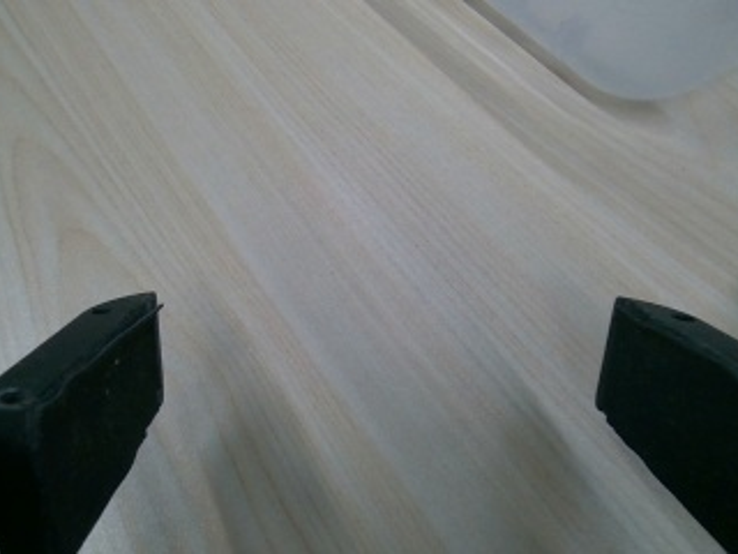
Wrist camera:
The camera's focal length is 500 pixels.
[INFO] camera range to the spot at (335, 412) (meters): 0.114
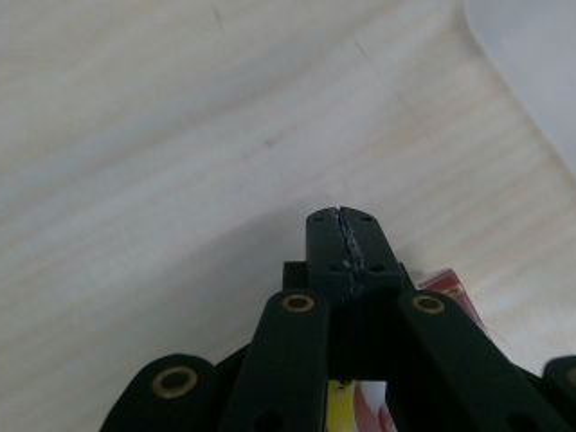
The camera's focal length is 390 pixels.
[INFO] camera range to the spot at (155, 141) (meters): 0.133
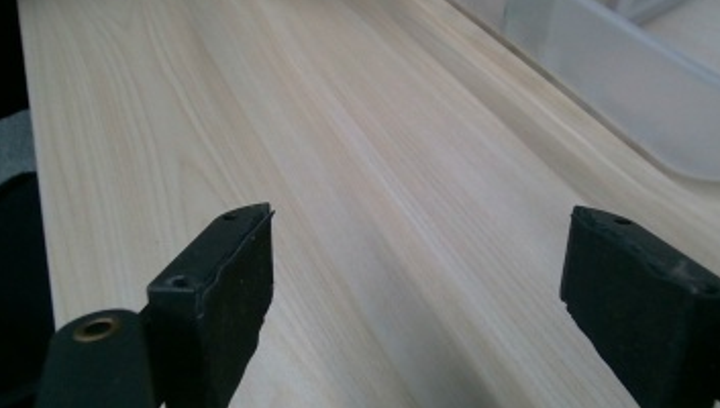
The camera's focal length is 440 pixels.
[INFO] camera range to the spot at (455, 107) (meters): 0.194
